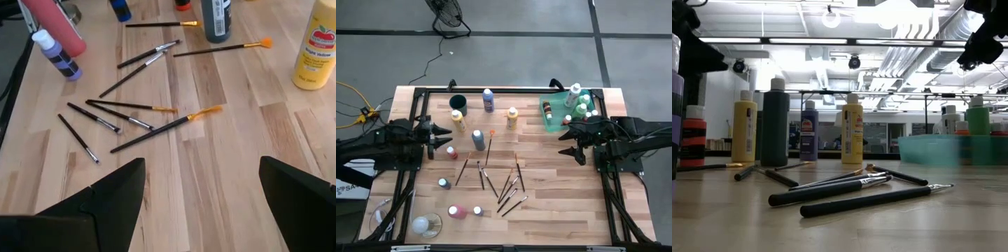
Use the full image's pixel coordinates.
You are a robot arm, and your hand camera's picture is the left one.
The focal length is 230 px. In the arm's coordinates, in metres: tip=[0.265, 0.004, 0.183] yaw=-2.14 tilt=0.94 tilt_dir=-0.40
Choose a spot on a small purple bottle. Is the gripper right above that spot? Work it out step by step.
Small purple bottle: at (58, 52)
Going straight down, the gripper lands at: (230, 227)
Error right in the image ≈ -0.267 m
Error up in the image ≈ 0.278 m
Image right, in the arm's axes = (cos(yaw), sin(yaw)) = (cos(-2.14), sin(-2.14)) = (-0.539, -0.842)
Image up, in the arm's axes = (-sin(yaw), cos(yaw)) = (0.842, -0.539)
Move = error right * image right + error up * image up = -0.267 * (-0.539, -0.842) + 0.278 * (0.842, -0.539) = (0.378, 0.075) m
New position = tip + move = (0.265, 0.004) + (0.378, 0.075) = (0.643, 0.079) m
Distance to move = sqrt(0.378^2 + 0.075^2) = 0.385 m
Lined up (within 0.02 m)? 0.385 >= 0.02, so no
